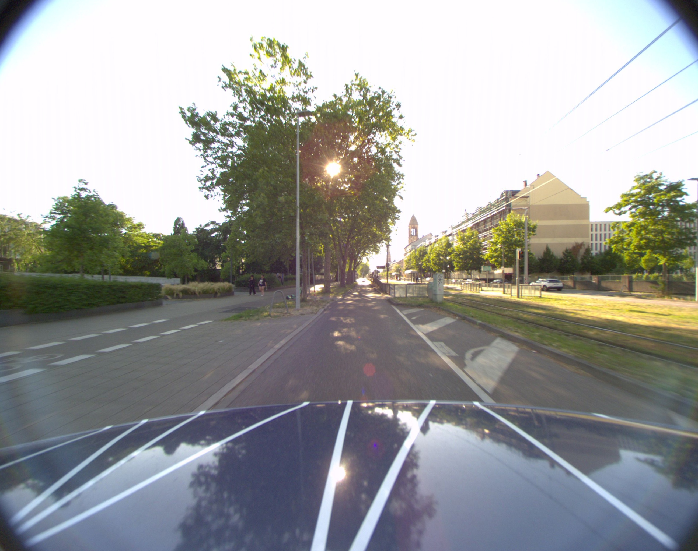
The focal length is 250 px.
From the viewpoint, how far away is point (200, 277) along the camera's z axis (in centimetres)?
4336

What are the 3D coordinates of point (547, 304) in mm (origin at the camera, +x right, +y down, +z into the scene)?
(11086, 1502, 13769)

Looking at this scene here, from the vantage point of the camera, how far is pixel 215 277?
45.7m

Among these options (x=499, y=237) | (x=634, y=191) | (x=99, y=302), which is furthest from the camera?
(x=499, y=237)

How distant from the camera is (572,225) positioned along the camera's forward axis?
45.2m

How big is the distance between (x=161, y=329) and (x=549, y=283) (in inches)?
1483

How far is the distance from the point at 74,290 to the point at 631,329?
58.7 ft

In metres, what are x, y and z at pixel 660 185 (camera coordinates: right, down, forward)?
(24.17, -7.25, 19.13)

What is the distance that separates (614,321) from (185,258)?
30.5m

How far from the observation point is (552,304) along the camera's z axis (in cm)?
1404

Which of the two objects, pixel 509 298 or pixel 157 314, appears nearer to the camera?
pixel 157 314

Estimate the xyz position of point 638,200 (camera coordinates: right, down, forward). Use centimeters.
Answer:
(2240, -603, 1908)

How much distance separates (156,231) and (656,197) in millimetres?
99210

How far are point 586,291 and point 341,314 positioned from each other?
31.0 metres

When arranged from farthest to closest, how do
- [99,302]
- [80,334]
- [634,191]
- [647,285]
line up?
[647,285] → [634,191] → [99,302] → [80,334]

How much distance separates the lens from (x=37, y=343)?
5.75 m

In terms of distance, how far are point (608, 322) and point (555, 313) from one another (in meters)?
1.99

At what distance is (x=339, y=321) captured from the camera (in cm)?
909

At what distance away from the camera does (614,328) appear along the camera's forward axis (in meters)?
7.69

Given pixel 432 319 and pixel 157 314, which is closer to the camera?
pixel 432 319

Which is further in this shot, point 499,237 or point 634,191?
point 499,237

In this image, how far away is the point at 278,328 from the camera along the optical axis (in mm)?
7812

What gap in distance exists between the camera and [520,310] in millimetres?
11625
